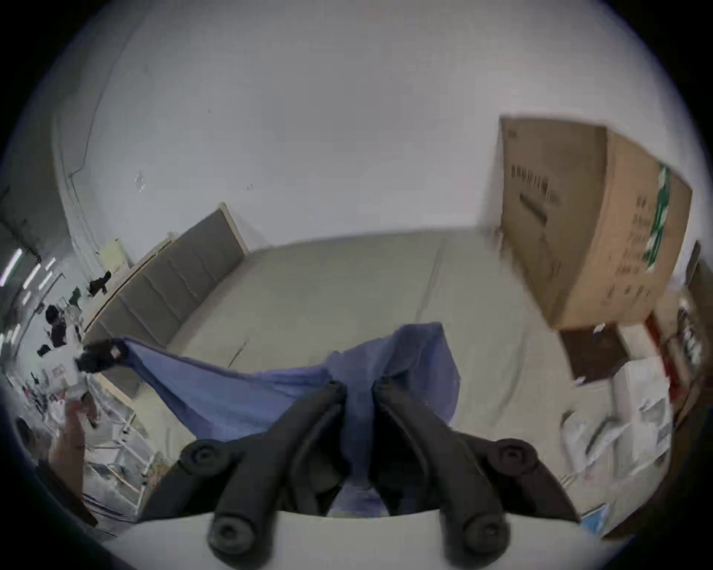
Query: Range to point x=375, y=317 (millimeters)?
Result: 594
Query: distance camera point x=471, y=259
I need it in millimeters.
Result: 690
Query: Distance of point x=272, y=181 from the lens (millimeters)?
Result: 967
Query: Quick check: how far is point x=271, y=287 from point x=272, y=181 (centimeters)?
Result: 56.7
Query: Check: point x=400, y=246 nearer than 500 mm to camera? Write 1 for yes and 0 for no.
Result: 0
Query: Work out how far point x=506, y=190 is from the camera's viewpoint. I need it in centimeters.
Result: 68.5
